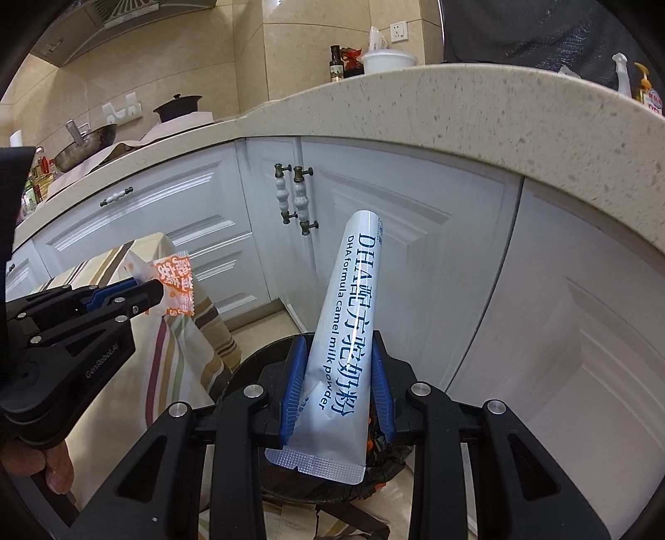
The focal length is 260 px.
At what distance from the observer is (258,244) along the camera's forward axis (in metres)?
0.858

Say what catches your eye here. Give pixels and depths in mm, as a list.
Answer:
- wrapper (177, 284): 169 mm
- white milk powder sachet (347, 316): 109 mm

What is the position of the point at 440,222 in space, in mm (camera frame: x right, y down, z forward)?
(90, -49, 203)

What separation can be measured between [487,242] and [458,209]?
36 mm

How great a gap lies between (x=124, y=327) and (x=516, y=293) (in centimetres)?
24.6

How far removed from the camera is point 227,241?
79.3 cm

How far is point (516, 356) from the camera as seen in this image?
6.69 inches

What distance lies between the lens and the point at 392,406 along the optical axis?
72mm

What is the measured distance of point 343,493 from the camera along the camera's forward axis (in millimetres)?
212

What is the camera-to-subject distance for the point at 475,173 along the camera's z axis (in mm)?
152

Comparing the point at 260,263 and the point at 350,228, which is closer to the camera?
the point at 350,228

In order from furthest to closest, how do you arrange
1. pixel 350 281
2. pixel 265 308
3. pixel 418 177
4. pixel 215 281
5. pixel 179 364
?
pixel 265 308, pixel 215 281, pixel 179 364, pixel 418 177, pixel 350 281

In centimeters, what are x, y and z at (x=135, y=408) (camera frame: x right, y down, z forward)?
(-19.1, 12.4, 16.2)

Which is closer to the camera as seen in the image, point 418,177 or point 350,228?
point 350,228

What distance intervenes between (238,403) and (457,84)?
0.608ft

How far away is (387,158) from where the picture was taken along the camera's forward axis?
22.3 cm

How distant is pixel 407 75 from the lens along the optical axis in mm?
126

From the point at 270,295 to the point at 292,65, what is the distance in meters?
0.886
